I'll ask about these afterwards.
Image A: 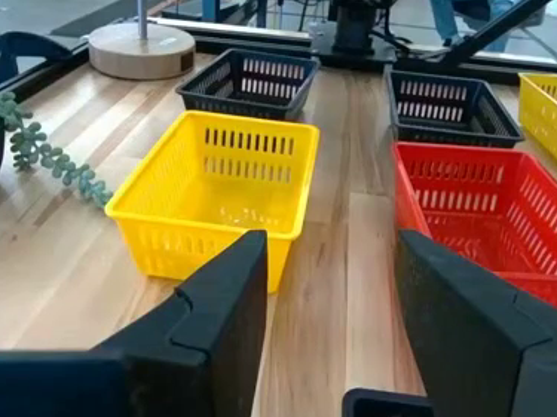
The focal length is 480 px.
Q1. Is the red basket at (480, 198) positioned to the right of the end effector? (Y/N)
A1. Y

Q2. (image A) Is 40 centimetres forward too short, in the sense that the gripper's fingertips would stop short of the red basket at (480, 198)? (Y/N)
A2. N

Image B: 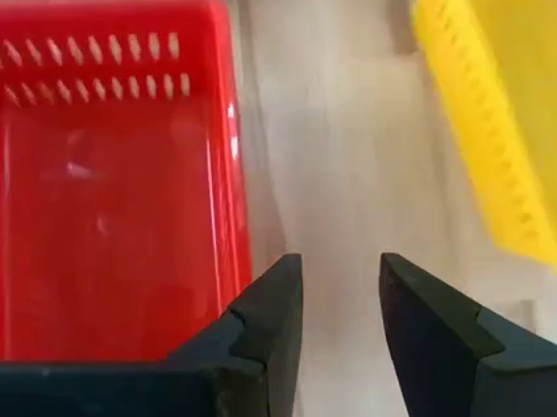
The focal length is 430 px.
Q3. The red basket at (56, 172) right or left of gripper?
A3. left

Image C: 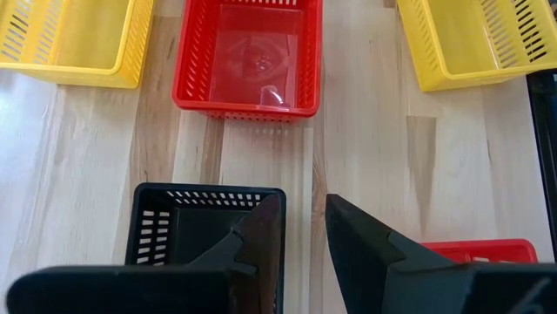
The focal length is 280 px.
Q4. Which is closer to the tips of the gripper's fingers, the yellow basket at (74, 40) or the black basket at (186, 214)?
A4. the black basket

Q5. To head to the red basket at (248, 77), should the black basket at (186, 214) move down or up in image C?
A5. up

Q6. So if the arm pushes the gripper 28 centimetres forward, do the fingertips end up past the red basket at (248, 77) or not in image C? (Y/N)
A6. Y

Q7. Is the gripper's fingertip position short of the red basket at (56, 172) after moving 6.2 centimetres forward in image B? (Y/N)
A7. Y

